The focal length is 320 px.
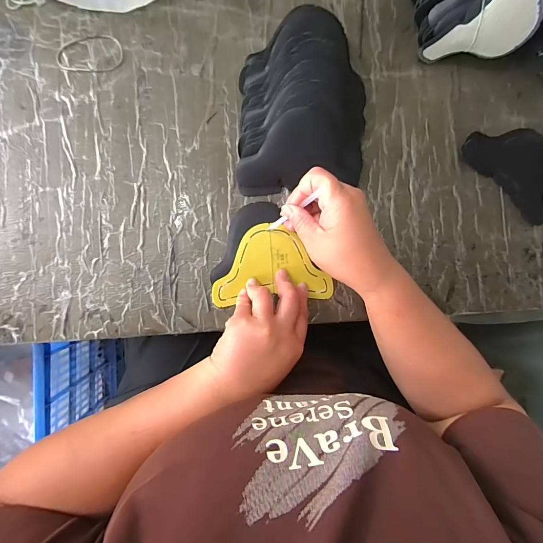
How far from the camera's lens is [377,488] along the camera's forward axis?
0.217 metres

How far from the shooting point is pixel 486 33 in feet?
1.200

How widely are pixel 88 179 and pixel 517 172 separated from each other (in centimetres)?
51.8

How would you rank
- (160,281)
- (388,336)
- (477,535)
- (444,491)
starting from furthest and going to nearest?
(160,281) → (388,336) → (444,491) → (477,535)

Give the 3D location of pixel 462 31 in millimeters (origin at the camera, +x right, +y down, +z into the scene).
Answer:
(217, -272, 367)

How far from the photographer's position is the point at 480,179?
1.349ft

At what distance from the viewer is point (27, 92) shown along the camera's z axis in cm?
35.7

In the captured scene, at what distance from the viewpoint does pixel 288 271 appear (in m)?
0.375

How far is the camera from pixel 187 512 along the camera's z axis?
20.4 cm

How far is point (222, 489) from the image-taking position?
215 mm

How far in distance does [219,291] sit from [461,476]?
0.870 ft

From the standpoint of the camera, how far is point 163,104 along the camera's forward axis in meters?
0.373

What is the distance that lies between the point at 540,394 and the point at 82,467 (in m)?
0.843

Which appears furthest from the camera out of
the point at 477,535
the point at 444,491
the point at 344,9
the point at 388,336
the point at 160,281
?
the point at 344,9

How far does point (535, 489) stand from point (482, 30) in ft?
1.471

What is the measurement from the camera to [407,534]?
197 mm

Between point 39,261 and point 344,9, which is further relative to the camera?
point 344,9

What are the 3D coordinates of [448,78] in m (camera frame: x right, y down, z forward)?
(0.225, -0.245, 0.410)

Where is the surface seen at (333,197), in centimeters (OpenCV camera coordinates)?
(5.4, -6.5, 28.0)

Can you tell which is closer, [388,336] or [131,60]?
[388,336]

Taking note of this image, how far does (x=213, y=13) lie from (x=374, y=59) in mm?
203

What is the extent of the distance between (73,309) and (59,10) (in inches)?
13.18

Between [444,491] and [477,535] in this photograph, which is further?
[444,491]
